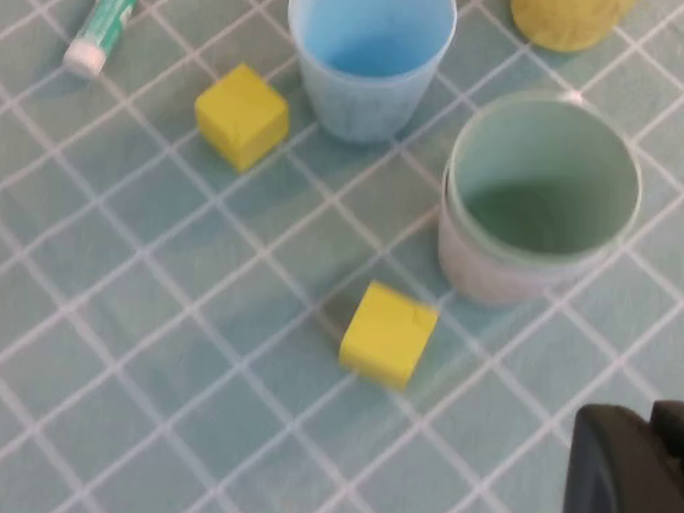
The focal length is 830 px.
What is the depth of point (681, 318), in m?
0.422
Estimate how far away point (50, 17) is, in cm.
48.5
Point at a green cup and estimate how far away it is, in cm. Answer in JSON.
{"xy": [542, 190], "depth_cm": 40.4}
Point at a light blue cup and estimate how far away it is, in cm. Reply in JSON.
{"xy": [372, 10], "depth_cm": 42.8}
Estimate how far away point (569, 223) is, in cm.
39.7
